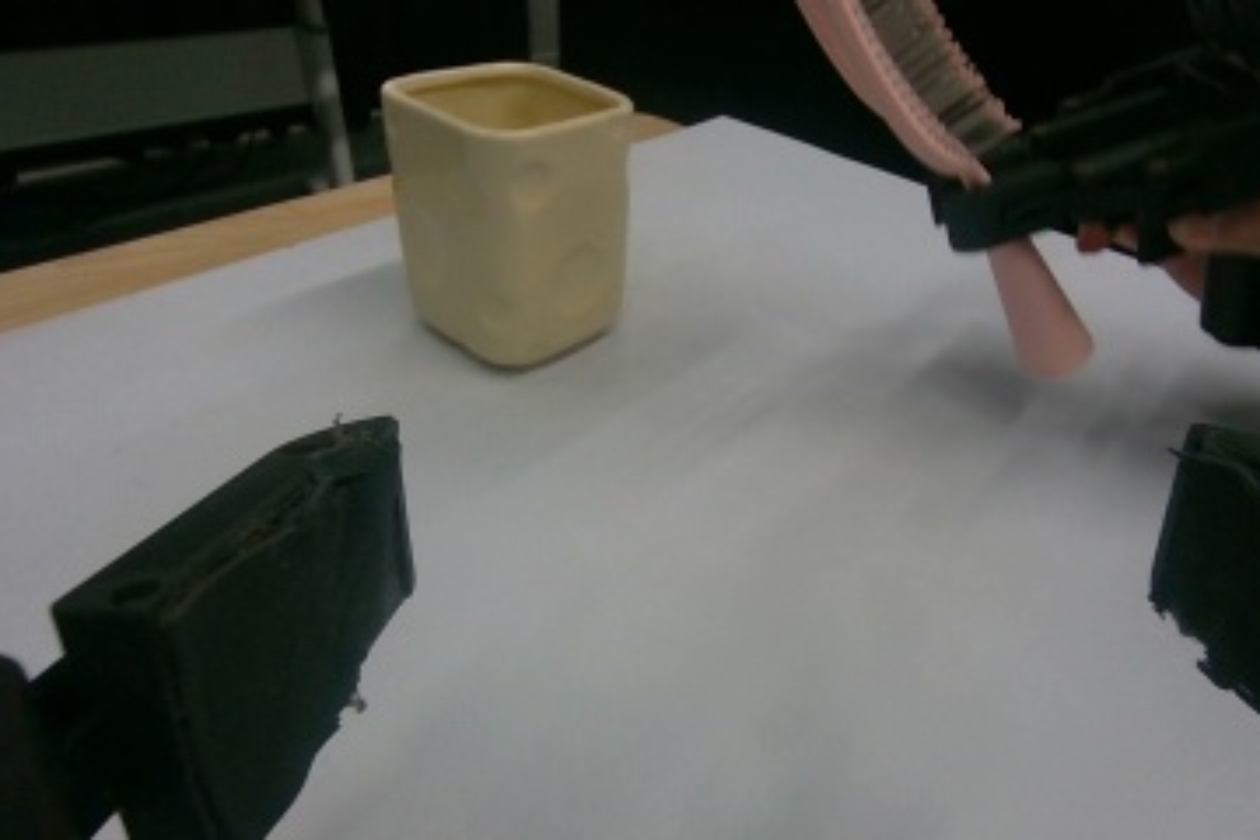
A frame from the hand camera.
1. Given a 200 mm finger opening, is the cup too wide? (Y/N)
N
2. To reach the pink plastic hairbrush, which way would the cup need to slide across the image, right or left?
right
3. which way does the pink plastic hairbrush move in the image to get to the cup, up or down?
down
